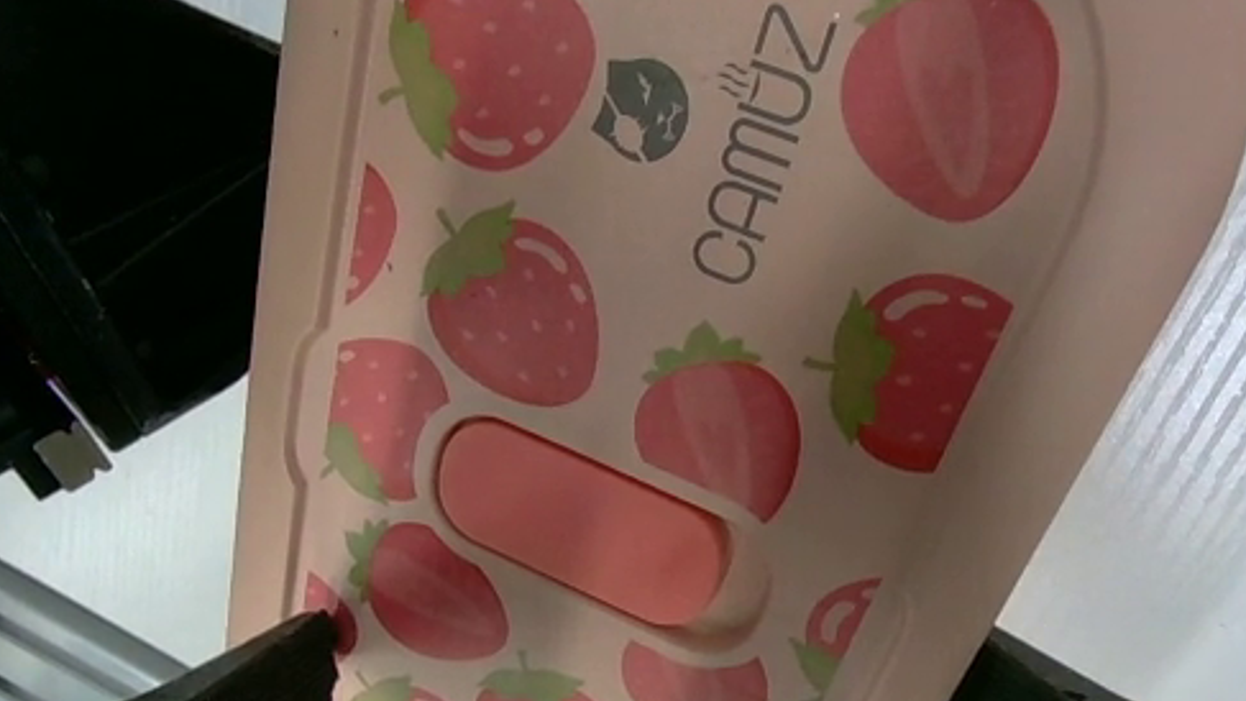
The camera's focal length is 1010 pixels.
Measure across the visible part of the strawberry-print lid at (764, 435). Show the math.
Physical size ~ 10.2 cm
Endpoints: (251, 391), (1079, 462)
Size in the image = sqrt((1079 - 251)**2 + (462 - 391)**2) = 831 px
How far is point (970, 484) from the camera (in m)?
0.105
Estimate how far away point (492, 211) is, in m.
0.110
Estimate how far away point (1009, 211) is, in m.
0.094
